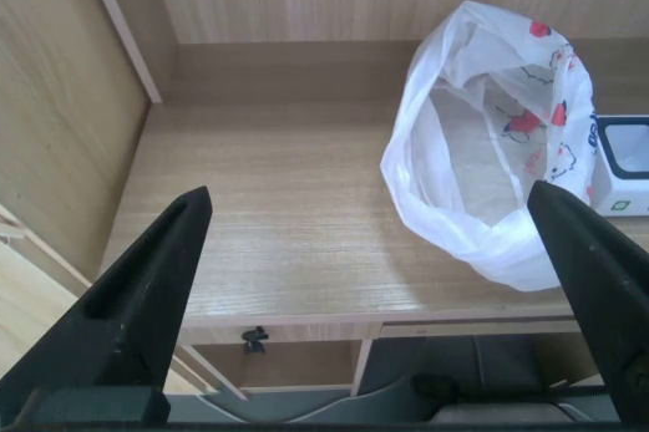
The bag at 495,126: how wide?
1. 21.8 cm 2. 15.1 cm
1
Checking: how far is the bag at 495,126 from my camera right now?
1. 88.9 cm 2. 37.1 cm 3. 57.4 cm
3
